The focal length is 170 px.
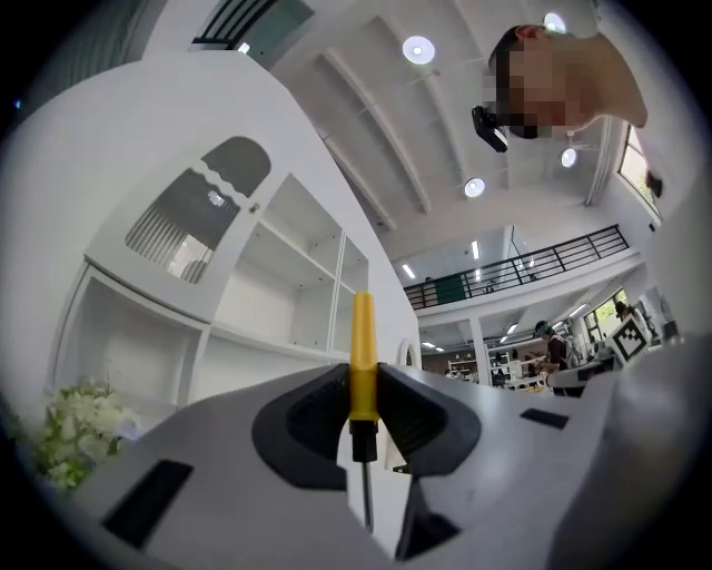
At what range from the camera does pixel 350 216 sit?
1.544m

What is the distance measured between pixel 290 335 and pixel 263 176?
64.4 cm

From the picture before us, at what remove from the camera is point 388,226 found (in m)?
5.694

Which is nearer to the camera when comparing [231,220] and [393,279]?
[231,220]

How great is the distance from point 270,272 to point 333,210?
0.837 m

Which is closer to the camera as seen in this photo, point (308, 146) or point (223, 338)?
point (223, 338)

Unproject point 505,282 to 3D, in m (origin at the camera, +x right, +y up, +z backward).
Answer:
(3.680, 0.037, -3.421)

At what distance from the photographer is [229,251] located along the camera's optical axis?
340 millimetres

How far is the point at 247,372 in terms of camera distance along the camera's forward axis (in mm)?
532

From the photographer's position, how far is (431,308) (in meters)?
4.084

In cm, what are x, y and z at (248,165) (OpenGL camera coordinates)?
(-35.2, 37.9, -41.3)

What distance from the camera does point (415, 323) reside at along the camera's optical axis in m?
2.480

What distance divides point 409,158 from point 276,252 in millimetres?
5057

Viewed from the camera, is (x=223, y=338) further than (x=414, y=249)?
No

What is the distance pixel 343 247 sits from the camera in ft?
2.722

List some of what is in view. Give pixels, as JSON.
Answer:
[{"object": "screwdriver", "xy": [363, 335]}]

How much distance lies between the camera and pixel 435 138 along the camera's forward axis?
333.5cm

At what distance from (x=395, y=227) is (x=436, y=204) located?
1.635m
